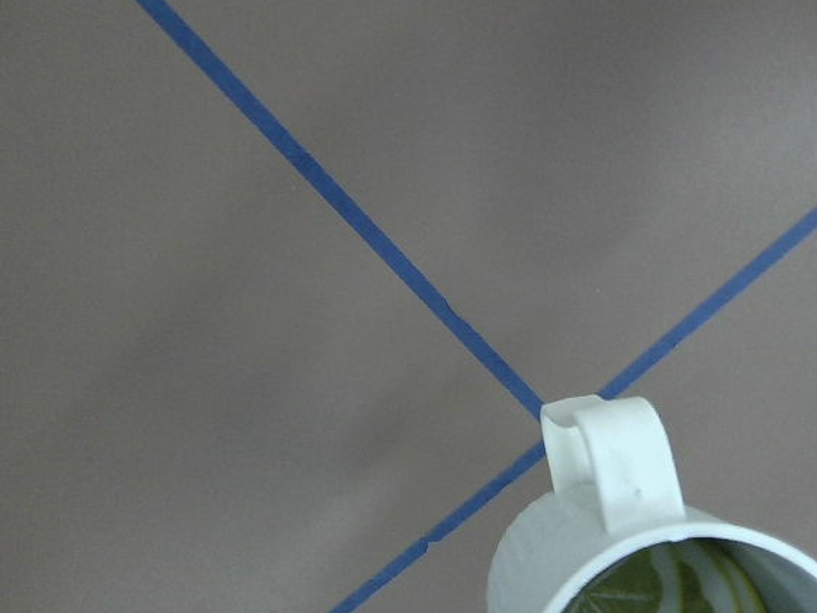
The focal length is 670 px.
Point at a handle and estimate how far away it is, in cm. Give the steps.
Pixel: (611, 446)
Opposite edges: (597, 396), (623, 522)
Size in the image = √((623 - 597)² + (522 - 396)²) = 129 px
Physical size ≈ 3.2 cm
Depth = focal length · physical size / size in the image = 670 · 3.2 / 129 = 16.6 cm
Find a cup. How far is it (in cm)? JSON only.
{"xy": [614, 504], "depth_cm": 15.5}
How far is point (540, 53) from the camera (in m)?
0.326
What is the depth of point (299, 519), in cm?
38.9
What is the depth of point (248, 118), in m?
0.326
